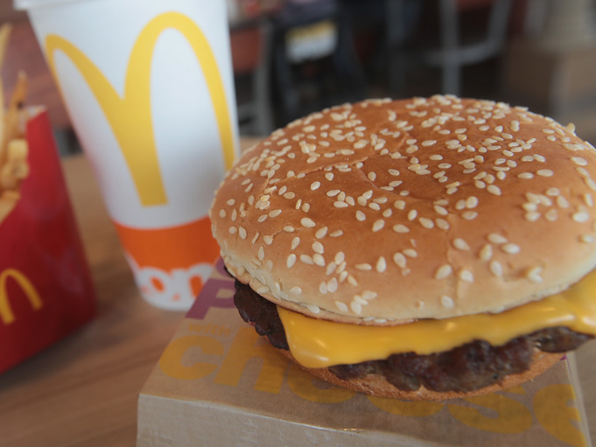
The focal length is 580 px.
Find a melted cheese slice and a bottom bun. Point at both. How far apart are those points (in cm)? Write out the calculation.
Melted cheese slice: at (459, 331), depth ≈ 13.7 cm
Bottom bun: at (427, 394), depth ≈ 15.0 cm
Gap across the image ≈ 2.0 cm
Depth gap = 15.0 - 13.7 = 1.3 cm
Total distance = √(gap across the image² + depth gap²) = √(2.0² + 1.3²) = 2.4 cm
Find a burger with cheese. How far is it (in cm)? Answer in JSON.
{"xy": [427, 243], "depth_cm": 13.6}
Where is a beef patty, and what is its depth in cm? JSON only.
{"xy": [445, 363], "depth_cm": 13.9}
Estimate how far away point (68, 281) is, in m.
0.22
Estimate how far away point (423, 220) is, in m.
0.14
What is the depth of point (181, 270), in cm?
21.8
